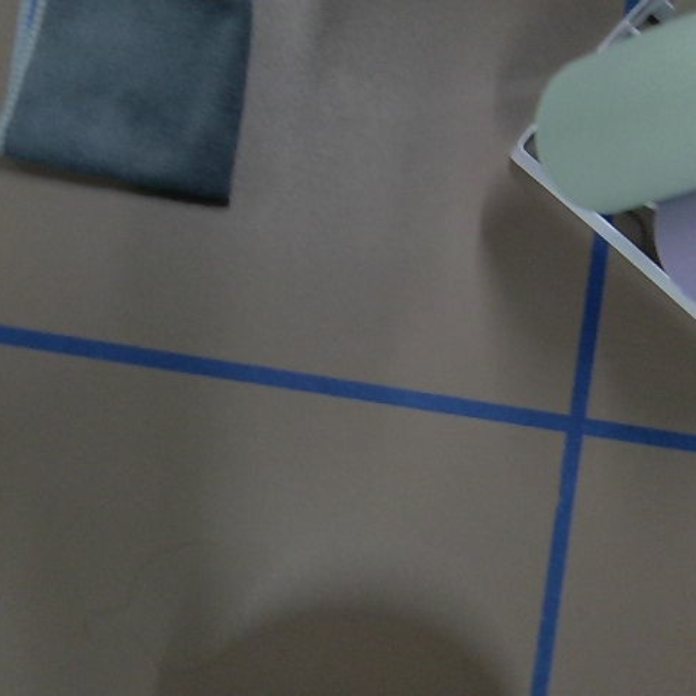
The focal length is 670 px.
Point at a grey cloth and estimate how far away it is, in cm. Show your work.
Location: (125, 90)
Edges: (13, 68), (242, 102)
Apparent size = sqrt((242 - 13)^2 + (102 - 68)^2) = 232 px
Physical size: about 12.5 cm
Depth = focal length * physical size / apparent size = 670 * 12.5 / 232 = 36.1 cm
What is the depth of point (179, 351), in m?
0.36
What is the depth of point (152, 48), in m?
0.37
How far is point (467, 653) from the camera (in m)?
0.36
